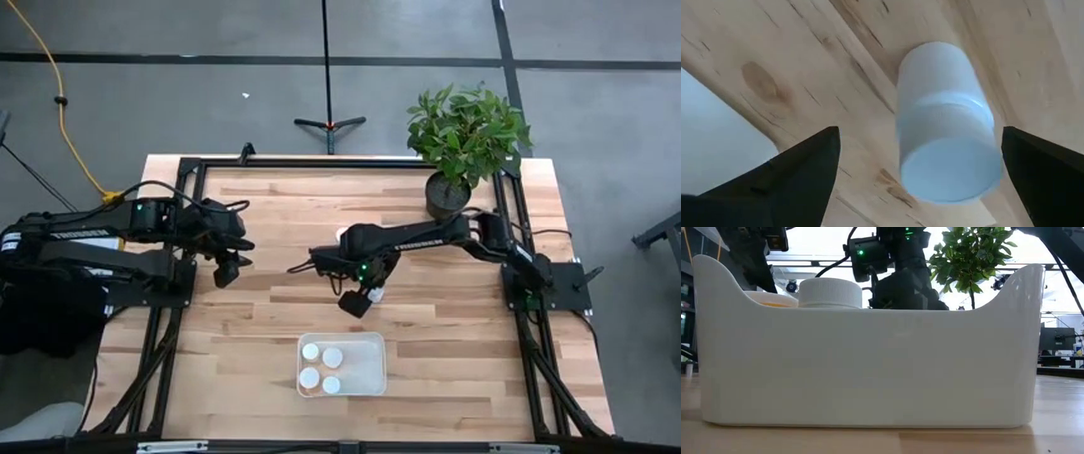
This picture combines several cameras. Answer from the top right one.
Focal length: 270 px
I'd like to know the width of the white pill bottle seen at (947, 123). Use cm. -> 3.8 centimeters.
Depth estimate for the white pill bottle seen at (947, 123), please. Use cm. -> 8.8 centimeters.
